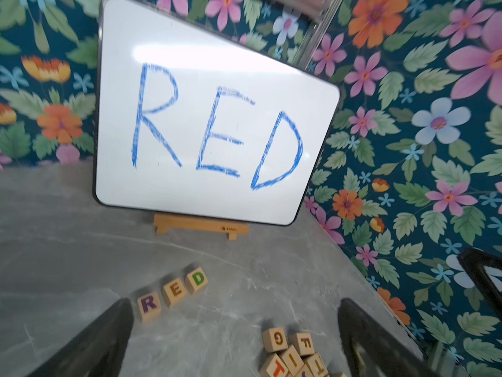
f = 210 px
**Tell me whether the wooden easel is left or right of the end effector.**
The answer is left.

**Determine the axial distance between the fingertips and the wooden easel.**
Something like 28.2cm.

